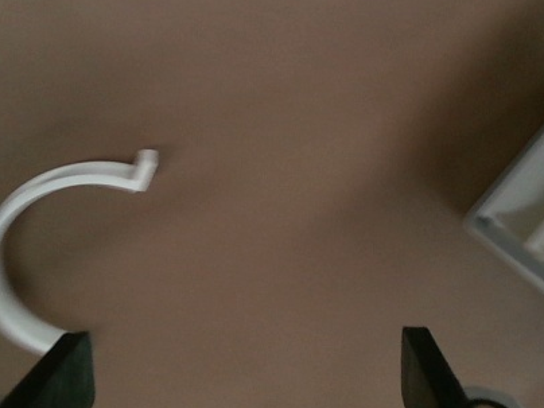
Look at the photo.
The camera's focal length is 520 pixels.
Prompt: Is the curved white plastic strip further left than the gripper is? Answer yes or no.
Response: Yes.

